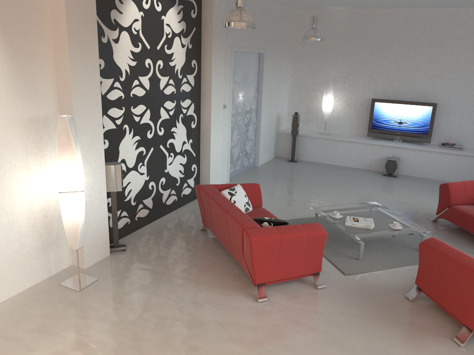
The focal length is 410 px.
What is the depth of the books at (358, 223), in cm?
549.2
